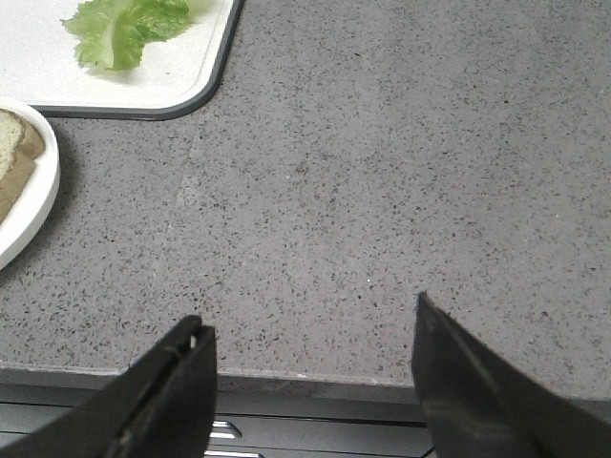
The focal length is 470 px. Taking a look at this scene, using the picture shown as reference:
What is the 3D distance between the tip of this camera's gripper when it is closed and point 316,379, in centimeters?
14.8

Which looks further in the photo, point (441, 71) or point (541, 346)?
point (441, 71)

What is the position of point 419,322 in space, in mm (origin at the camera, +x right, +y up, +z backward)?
(27, -24, -107)

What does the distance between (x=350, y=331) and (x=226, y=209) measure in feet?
0.385

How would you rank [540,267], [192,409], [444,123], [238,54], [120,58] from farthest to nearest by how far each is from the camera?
[238,54] > [120,58] > [444,123] > [540,267] > [192,409]

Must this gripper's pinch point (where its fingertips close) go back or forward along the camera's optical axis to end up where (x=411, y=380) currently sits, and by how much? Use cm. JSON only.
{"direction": "forward", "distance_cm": 13.3}

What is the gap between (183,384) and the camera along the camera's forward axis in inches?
3.59

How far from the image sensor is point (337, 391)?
0.851 ft

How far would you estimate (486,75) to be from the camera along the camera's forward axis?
37.7 centimetres

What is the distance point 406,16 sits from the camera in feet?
1.396

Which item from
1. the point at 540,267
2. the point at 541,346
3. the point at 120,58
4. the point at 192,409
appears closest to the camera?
the point at 192,409

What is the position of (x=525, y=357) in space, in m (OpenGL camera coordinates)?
(0.119, -0.075, -0.254)

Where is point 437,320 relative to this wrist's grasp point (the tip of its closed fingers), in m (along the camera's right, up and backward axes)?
(0.027, 0.010, 0.013)

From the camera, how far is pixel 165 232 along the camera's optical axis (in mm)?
310

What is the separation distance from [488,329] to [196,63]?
0.985ft

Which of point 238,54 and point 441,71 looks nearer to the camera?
point 441,71

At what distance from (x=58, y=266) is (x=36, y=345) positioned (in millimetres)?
51

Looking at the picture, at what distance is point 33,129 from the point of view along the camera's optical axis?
0.345 meters

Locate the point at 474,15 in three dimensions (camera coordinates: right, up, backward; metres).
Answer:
(0.153, 0.179, -0.420)

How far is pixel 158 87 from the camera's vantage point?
1.247 feet

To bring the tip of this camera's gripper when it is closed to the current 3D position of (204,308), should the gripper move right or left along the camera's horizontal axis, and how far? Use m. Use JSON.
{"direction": "left", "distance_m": 0.061}

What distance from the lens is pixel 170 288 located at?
0.287 metres

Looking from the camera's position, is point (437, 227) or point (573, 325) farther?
point (437, 227)

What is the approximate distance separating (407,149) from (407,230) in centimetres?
6.9

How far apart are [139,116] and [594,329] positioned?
0.336 metres

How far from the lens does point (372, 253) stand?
0.293 meters

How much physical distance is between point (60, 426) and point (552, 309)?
26.6 cm
